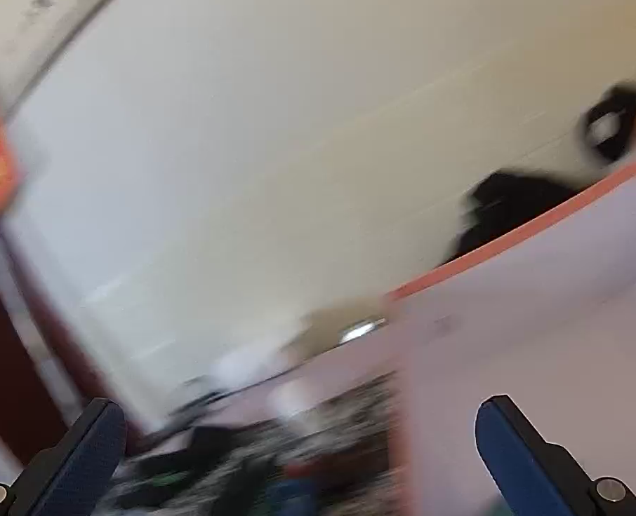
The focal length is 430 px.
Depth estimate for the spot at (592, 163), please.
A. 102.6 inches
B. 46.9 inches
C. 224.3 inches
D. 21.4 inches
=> D
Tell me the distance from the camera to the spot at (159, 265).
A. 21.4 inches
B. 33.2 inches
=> B
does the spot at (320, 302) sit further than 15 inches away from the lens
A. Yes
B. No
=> A
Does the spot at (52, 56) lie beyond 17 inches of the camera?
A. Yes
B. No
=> A
